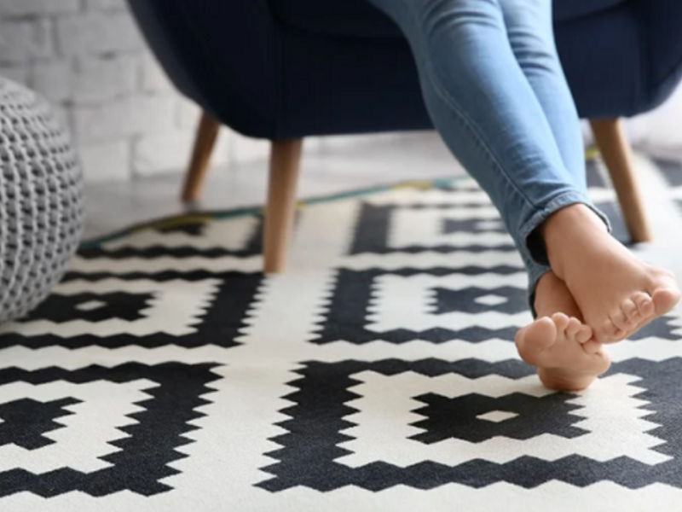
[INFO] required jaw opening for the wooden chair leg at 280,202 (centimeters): 4
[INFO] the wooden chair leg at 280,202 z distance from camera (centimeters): 291
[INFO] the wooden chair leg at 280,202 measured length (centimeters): 20
